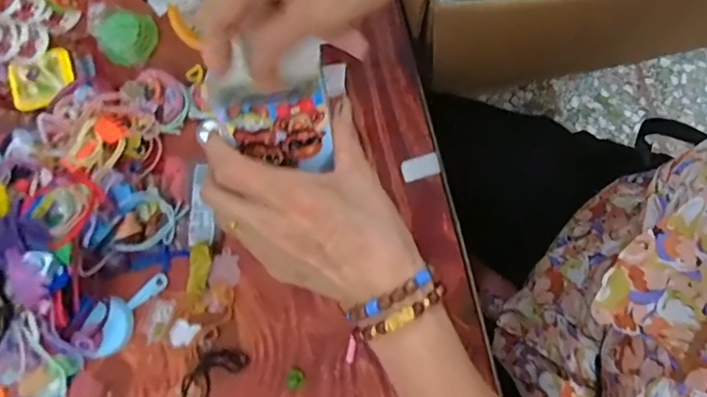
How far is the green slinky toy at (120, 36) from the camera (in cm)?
42.2
